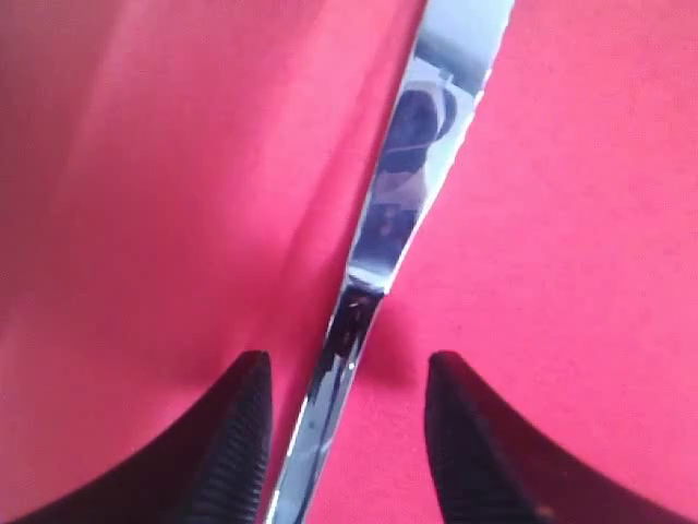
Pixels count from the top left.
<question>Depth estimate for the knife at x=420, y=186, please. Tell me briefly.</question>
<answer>It's about 12.1cm away.</answer>
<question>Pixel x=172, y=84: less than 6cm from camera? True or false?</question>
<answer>False.</answer>
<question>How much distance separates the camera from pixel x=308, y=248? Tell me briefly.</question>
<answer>12.7cm from the camera.</answer>
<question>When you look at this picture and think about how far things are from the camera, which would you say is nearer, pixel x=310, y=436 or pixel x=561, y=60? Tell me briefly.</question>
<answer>Closer: pixel x=561, y=60</answer>
